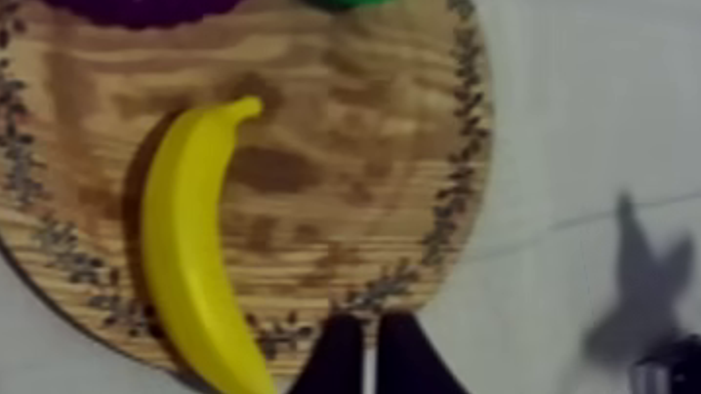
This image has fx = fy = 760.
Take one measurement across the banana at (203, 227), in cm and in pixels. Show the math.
Actual span ≈ 13.2 cm
Edges: (197, 108), (212, 385)
Span in pixels = sqrt((212 - 197)^2 + (385 - 108)^2) = 277 px
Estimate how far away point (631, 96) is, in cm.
59.6
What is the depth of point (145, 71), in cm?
37.1
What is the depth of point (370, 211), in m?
0.434
